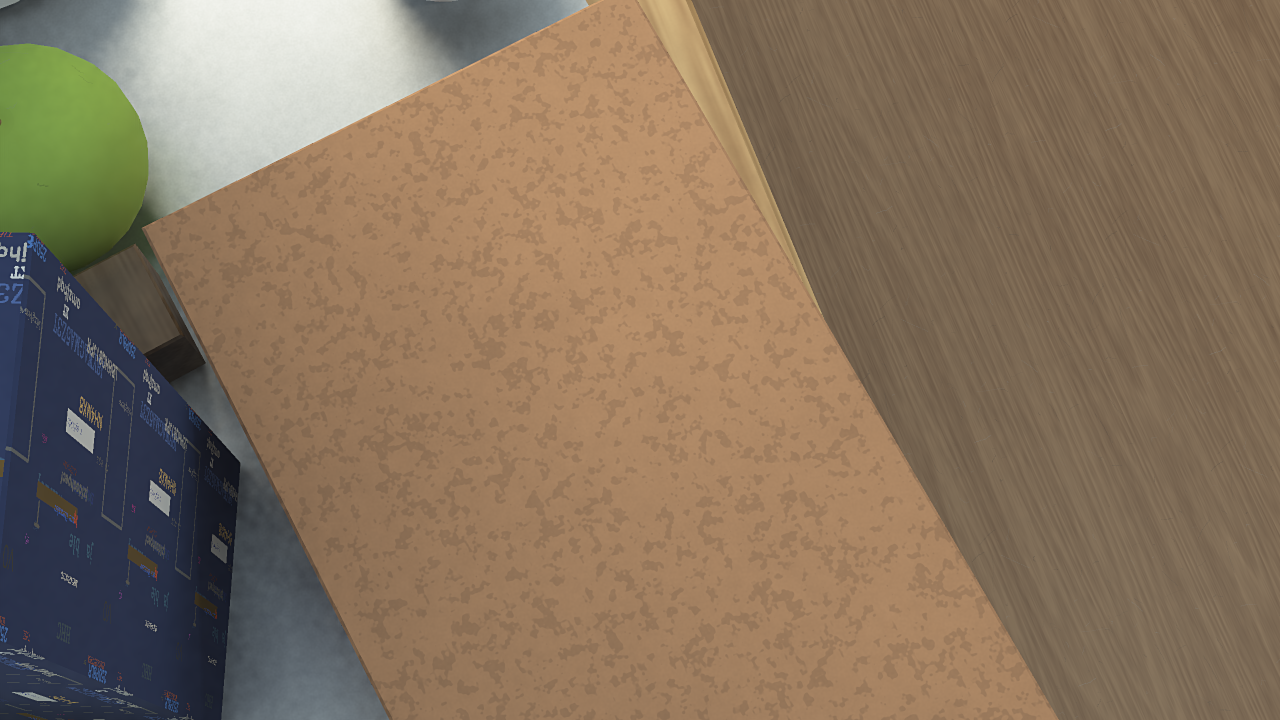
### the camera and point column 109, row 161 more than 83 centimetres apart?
no

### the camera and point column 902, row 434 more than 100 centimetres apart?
yes

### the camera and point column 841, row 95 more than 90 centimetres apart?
yes

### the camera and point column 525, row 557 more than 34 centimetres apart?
yes

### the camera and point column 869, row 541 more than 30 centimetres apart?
yes

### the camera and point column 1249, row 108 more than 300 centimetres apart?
no

